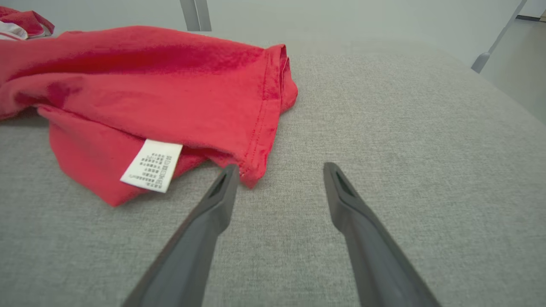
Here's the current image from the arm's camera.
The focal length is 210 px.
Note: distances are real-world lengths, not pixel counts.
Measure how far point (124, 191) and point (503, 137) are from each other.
0.326 meters
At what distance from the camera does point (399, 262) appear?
0.060 meters
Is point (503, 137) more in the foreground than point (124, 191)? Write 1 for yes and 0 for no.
0
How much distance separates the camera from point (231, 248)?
0.122 meters
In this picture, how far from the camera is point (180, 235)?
0.067 meters
